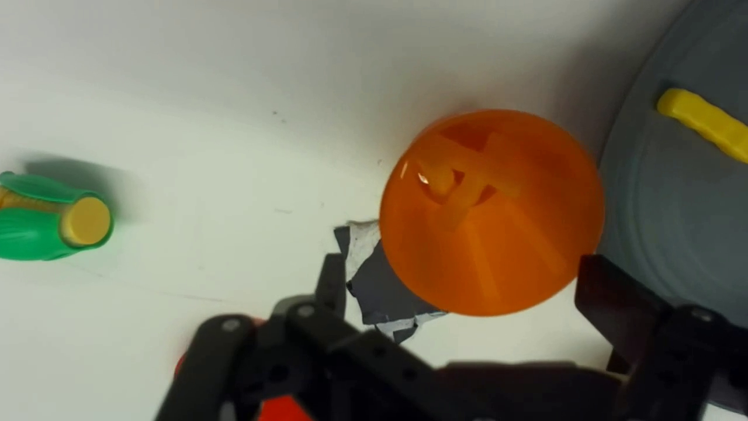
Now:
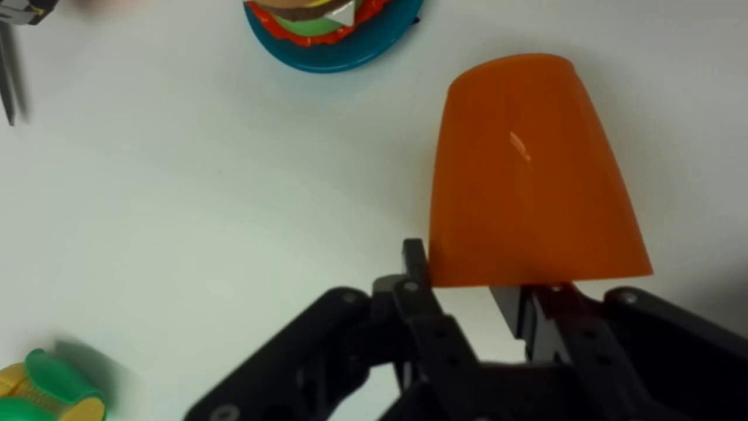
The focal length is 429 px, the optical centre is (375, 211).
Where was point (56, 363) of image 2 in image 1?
[35, 176]
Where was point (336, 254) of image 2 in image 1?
out of view
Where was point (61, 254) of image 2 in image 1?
out of view
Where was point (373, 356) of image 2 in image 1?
on the gripper
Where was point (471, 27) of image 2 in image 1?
out of view
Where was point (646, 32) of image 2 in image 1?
out of view
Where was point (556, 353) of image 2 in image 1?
on the gripper
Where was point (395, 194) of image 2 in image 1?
out of view
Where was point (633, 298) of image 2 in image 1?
on the gripper
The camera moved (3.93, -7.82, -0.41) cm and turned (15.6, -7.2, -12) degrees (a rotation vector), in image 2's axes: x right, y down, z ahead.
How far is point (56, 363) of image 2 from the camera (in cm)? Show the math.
In image 1: (35, 176)
Lens distortion: small
Without the rotation = (35, 176) rotated by (-15.6, 7.2, 12) degrees = (118, 232)
Disparity in y = 232 - 363 = -131 px
Pixels from centre = 232 - 211 = 21 px
Depth = (focal length * move down - pixels from centre * move ahead) / disparity = (429 * (-7.82) - 21 * (-0.41)) / (-131) = (-3354.78 - (-8.61)) / (-131) = -3346.17 / (-131) = 25.5 cm
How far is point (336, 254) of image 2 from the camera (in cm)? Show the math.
In image 1: out of view, so can't triangulate
Depth ≈ 22.3 cm
